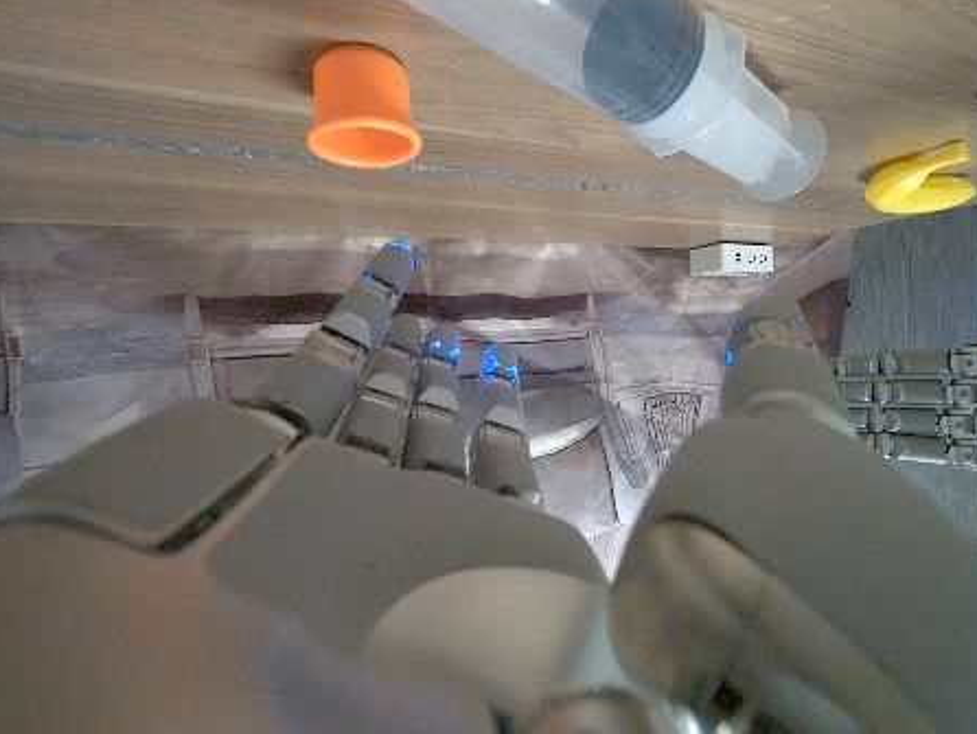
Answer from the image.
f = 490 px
What would you say the width of the cup at (362,108) is, in cm? -> ~4.6 centimetres
Is the cup at (362,108) farther from the camera than the yellow toy plane at (918,176), or is it the other way around? -> the yellow toy plane
